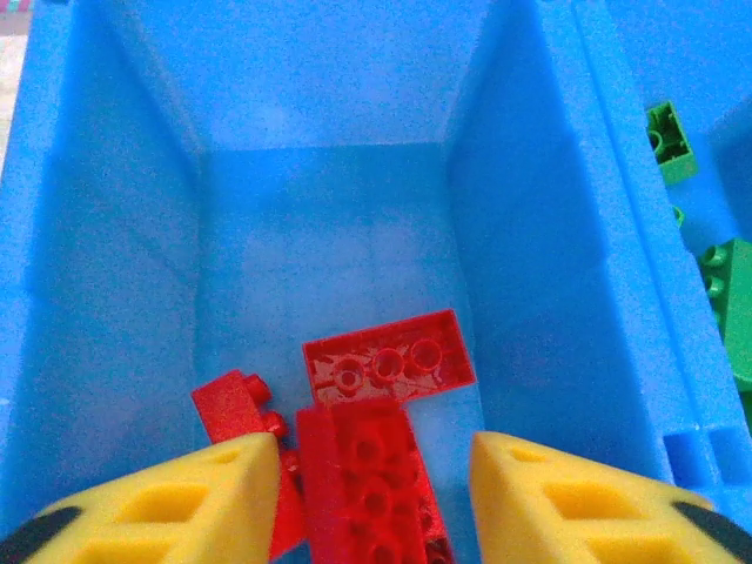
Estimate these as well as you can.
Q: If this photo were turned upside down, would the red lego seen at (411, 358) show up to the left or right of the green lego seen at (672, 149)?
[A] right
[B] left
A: A
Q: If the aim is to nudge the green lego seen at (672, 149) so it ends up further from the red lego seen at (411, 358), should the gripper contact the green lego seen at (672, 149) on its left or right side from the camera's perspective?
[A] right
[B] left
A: B
